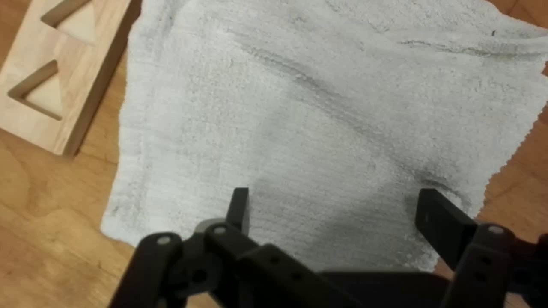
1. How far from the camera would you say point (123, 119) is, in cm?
approximately 17.6 cm
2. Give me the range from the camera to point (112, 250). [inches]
approximately 7.8 in
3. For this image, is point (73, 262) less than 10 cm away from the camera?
no
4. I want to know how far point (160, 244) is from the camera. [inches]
approximately 4.1 in
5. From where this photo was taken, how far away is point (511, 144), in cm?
approximately 17.5 cm
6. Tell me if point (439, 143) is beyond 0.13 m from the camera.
yes
